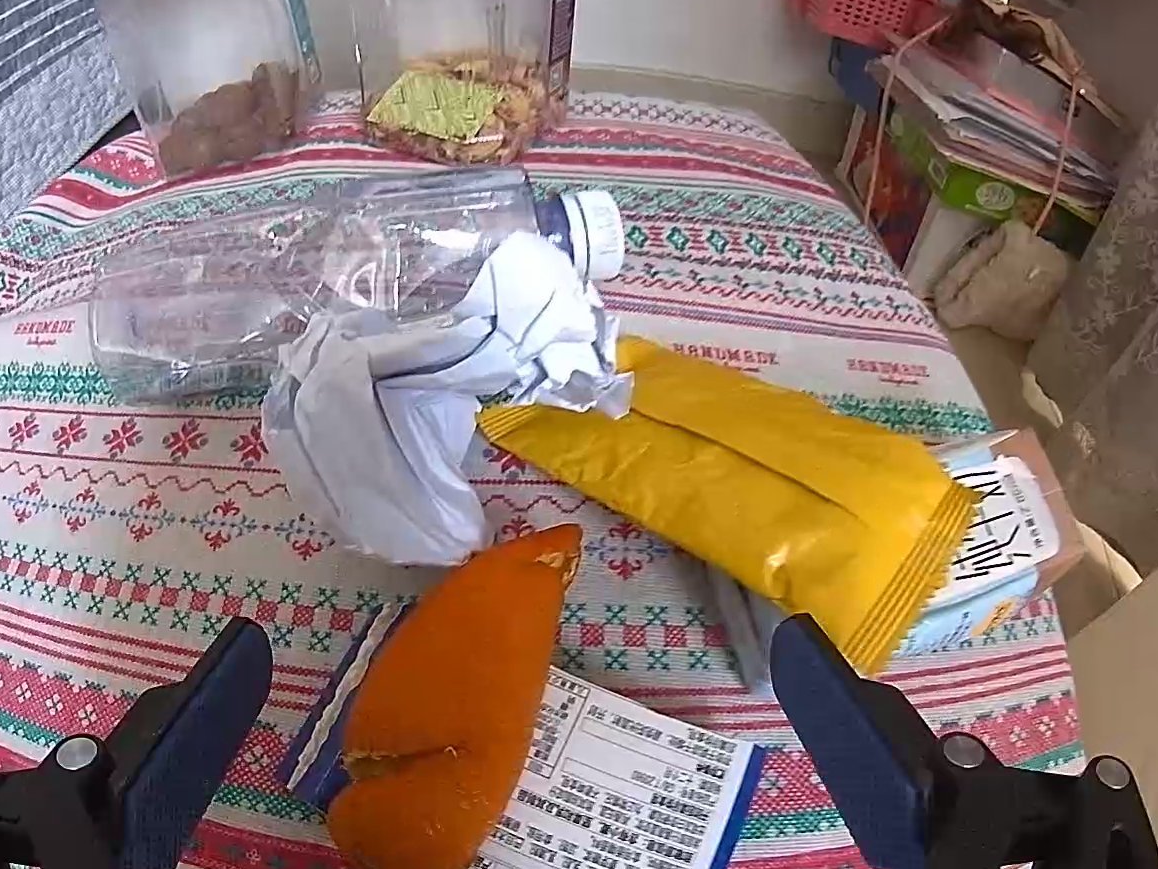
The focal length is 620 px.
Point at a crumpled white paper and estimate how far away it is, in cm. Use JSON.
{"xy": [425, 401], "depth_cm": 12.7}
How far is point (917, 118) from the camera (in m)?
0.482
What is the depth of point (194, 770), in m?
0.073
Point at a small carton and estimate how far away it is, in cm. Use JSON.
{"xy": [995, 551], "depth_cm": 13.1}
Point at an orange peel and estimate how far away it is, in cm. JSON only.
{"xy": [460, 716], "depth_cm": 11.1}
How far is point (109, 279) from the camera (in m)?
0.162
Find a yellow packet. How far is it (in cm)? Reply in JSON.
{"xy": [755, 491], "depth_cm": 13.2}
